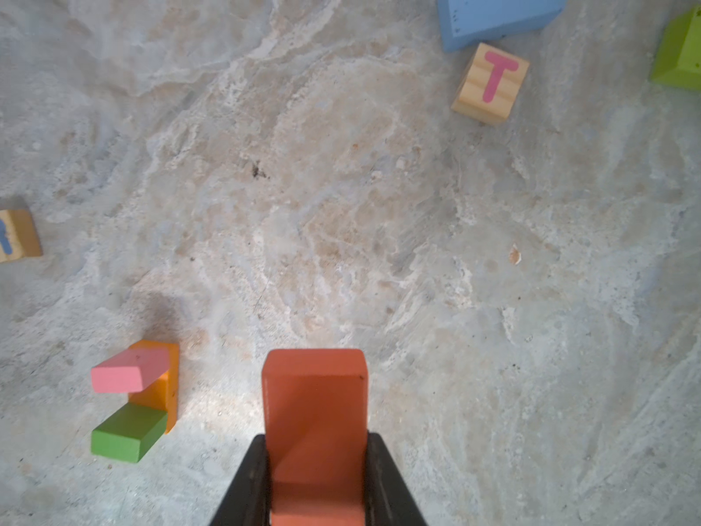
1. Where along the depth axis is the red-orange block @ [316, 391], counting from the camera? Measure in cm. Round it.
8 cm
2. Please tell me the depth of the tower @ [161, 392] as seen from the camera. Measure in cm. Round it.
18 cm
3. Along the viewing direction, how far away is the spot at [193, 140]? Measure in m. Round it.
0.19 m
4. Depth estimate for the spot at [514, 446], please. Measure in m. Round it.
0.22 m
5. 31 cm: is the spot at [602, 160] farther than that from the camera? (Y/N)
N
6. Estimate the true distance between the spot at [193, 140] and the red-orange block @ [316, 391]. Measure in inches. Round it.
7 in
